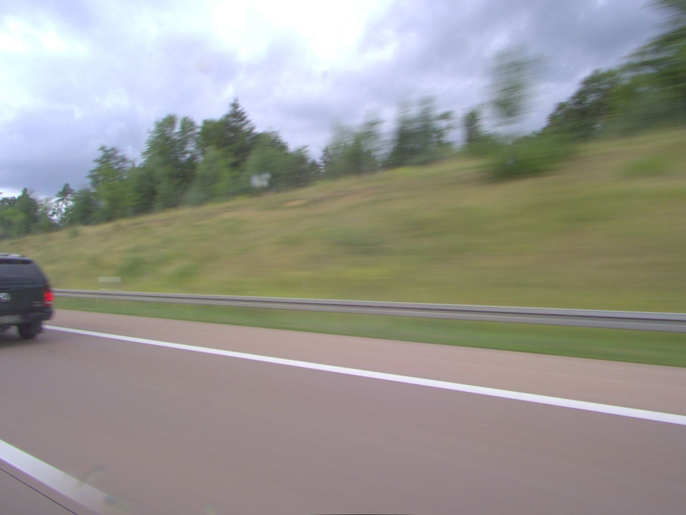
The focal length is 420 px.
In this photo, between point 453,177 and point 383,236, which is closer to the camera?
point 383,236

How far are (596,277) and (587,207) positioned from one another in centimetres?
469

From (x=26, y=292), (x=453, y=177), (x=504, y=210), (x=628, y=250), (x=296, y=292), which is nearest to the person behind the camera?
(x=26, y=292)

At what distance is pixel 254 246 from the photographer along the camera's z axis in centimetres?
2353

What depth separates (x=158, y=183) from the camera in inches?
2268

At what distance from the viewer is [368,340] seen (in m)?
9.10

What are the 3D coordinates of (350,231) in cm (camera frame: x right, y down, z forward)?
(42, -125, 2079)

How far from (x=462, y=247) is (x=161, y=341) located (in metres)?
11.2

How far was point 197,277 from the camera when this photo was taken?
21496mm

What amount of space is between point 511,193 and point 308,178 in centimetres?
3240

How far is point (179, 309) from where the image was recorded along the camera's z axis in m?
15.3

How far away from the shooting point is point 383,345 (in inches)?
336

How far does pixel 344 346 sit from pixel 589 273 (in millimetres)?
8448

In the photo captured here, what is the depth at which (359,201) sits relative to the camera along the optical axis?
25.0m

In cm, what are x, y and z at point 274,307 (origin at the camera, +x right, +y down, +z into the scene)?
(-191, 134, 1189)

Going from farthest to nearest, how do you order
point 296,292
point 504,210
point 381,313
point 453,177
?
point 453,177 → point 504,210 → point 296,292 → point 381,313

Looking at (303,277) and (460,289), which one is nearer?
(460,289)

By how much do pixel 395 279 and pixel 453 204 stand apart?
694cm

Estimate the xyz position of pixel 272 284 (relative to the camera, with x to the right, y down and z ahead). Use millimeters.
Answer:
(-2903, 1090, 17654)

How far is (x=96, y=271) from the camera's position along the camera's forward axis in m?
28.4

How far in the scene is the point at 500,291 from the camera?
12751 millimetres

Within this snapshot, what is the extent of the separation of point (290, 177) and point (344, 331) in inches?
1660

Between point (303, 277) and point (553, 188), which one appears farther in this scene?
point (553, 188)
